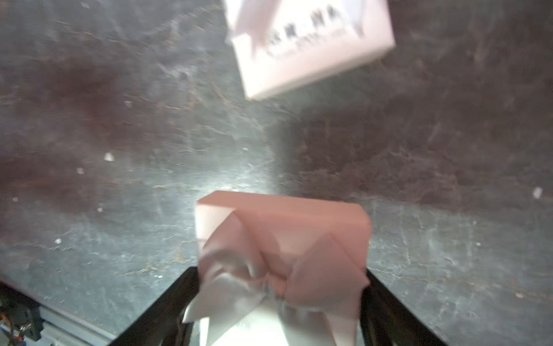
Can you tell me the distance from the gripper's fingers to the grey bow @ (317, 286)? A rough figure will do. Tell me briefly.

It's 3 cm.

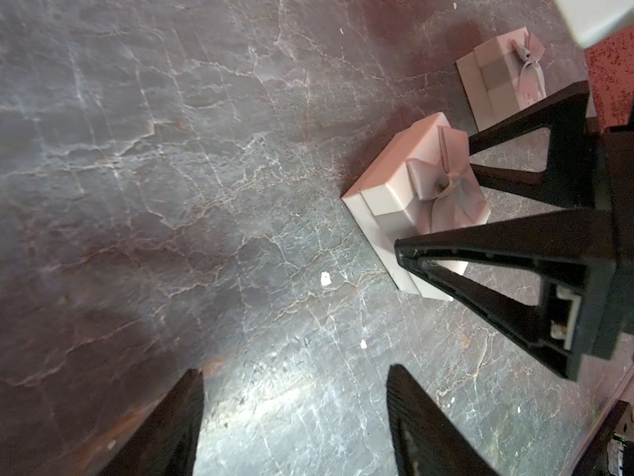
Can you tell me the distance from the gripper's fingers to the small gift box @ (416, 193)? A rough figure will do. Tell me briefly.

It's 10 cm.

